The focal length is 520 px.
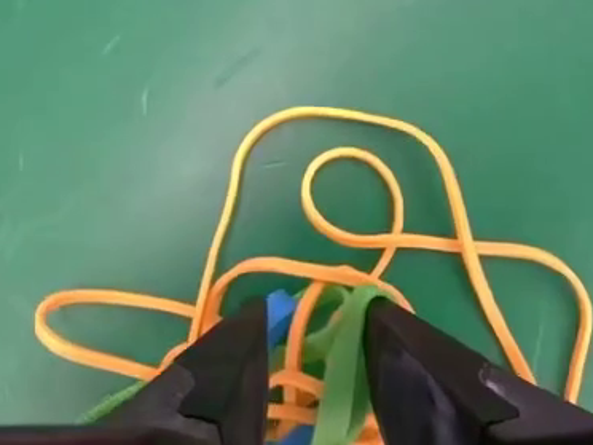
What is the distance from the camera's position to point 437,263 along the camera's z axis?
0.419 ft

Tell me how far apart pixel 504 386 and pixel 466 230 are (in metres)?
0.063

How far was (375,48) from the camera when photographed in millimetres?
128

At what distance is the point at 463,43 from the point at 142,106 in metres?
0.080

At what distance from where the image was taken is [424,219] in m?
0.128

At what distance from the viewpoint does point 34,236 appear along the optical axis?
0.126 meters

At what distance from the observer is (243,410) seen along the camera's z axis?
7.3cm

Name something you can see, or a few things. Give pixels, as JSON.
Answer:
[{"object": "green band", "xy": [341, 372]}]

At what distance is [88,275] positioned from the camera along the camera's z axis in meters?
0.127

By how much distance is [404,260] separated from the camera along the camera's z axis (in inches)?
5.01

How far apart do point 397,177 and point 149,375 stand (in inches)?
3.09

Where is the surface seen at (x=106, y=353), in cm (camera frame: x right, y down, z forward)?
(-4.8, 3.3, 12.7)

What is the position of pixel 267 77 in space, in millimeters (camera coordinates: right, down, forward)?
(-7, -36, 127)

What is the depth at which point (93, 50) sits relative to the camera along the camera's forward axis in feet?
0.413

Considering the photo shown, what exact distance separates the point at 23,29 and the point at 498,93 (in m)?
0.118
